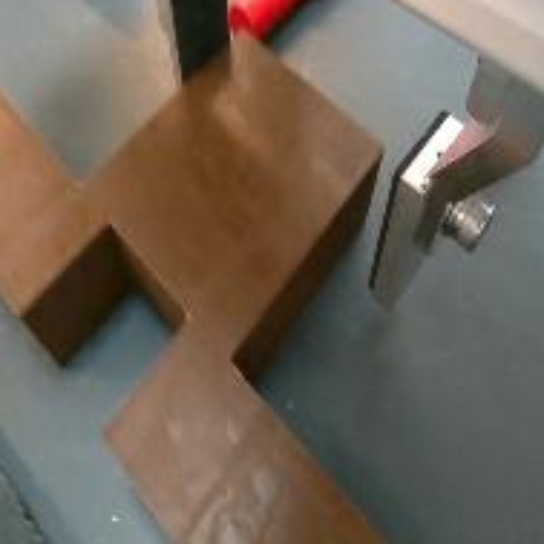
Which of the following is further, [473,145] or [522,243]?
[522,243]

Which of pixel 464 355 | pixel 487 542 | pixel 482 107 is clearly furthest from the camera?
pixel 464 355

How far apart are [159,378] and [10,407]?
59 mm

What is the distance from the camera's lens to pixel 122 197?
0.13 metres

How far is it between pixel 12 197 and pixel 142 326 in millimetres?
49

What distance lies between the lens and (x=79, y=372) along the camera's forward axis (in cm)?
14.4

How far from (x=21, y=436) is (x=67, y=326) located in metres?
0.03

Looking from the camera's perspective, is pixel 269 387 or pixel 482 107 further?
pixel 269 387

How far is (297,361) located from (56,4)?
0.17 m

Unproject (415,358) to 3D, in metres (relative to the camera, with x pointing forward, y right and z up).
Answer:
(0.147, 0.047, -0.021)

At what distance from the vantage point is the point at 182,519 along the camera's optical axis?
0.332ft

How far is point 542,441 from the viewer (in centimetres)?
13.7

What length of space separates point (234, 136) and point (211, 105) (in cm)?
1.3

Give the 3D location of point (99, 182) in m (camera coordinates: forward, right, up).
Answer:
(0.133, -0.052, 0.020)

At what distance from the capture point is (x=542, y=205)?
6.70 inches

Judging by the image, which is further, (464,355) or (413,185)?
(464,355)

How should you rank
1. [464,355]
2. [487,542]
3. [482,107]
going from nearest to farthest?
[482,107]
[487,542]
[464,355]

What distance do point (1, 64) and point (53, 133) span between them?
0.04 meters

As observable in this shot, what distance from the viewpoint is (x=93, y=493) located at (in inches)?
5.12

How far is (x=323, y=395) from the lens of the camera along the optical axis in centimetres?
14.2

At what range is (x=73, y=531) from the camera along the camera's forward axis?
126mm

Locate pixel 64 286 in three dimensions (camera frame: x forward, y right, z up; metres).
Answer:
(0.126, -0.059, -0.003)

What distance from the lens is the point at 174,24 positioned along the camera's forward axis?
0.474ft
